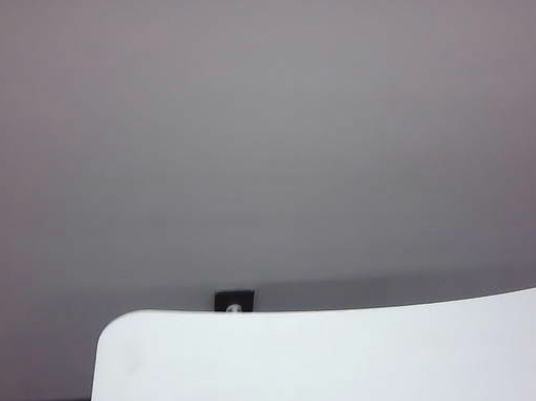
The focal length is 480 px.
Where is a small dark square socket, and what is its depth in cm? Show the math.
Location: (234, 301)
Edge pixels: (214, 300), (254, 300)
Size in pixels = 254 - 214 = 40 px
Actual size ≈ 8.9 cm
Depth = focal length · actual size / size in pixels = 480 · 8.9 / 40 = 106.8 cm
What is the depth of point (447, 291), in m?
1.160
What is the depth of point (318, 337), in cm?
58.5
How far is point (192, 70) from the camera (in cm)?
73.9
